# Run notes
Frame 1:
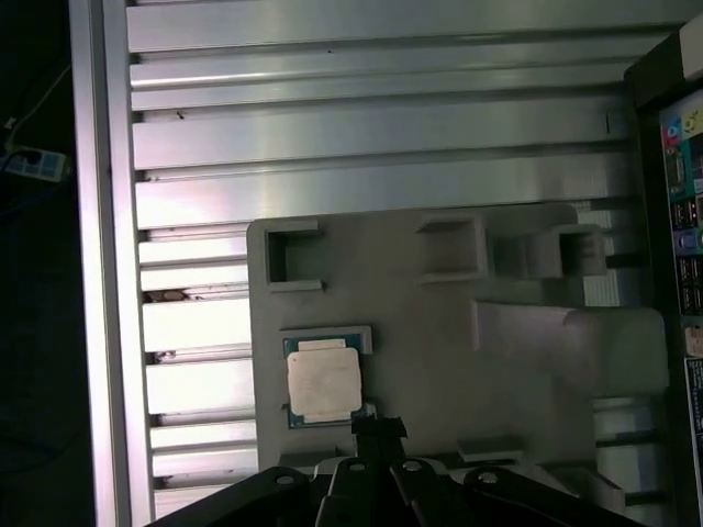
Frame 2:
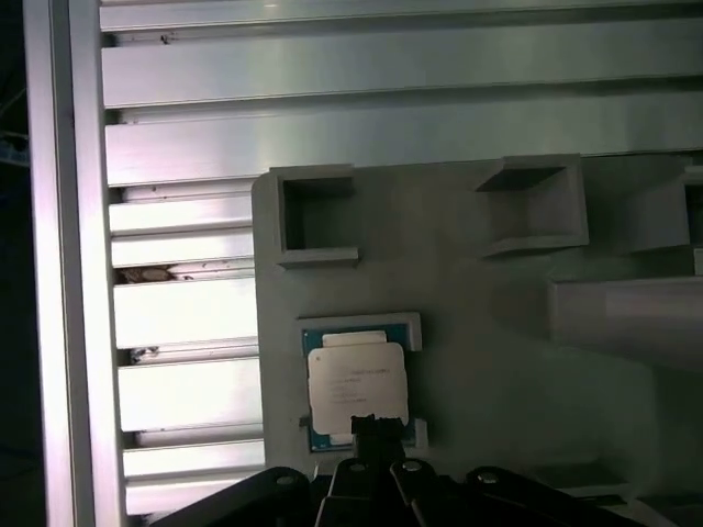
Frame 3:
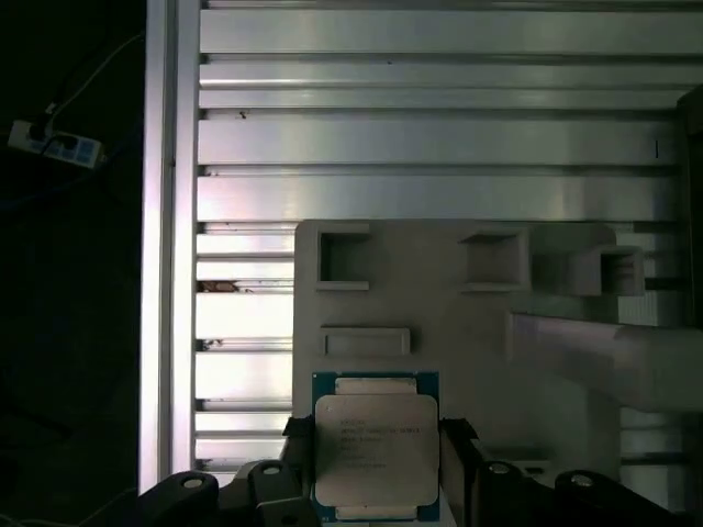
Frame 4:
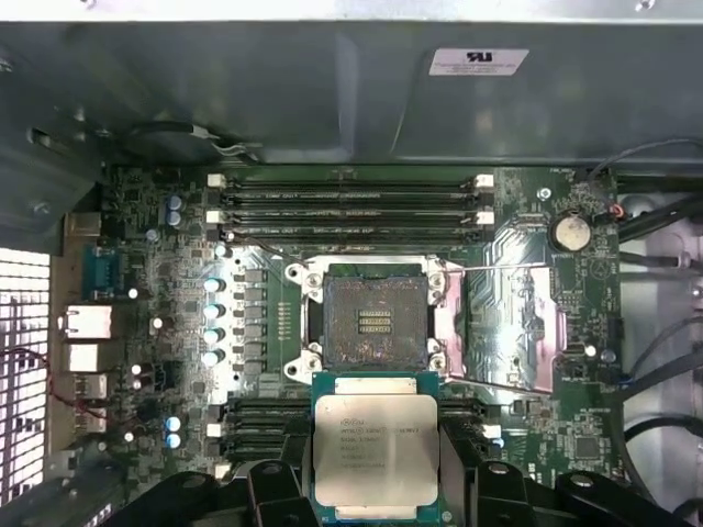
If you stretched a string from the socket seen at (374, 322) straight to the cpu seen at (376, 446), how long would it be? ~10.7 cm
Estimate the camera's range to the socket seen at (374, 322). ~24.8 cm
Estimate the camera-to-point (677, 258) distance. ~26.7 cm
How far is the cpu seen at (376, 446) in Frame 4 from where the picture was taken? ~14.5 cm
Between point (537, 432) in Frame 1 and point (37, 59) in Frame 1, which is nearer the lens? Point (537, 432) in Frame 1
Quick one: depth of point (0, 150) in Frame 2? ~100.1 cm
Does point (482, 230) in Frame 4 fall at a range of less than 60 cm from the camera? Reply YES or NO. YES
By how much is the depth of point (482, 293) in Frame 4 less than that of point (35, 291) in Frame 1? 81.6 cm
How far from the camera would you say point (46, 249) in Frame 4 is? ~21.3 cm
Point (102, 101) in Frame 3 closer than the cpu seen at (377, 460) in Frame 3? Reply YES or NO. NO
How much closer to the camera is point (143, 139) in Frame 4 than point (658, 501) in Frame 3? 7.8 cm
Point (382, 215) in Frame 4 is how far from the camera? ~25.2 cm
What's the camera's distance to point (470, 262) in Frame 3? ~29.0 cm
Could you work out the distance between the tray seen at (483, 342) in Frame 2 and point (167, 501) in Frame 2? ~17.1 cm
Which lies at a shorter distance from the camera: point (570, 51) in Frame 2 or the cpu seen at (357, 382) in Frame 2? The cpu seen at (357, 382) in Frame 2
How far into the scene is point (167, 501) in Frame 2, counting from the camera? ~20.8 cm
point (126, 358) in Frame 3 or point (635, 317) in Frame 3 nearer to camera Point (635, 317) in Frame 3
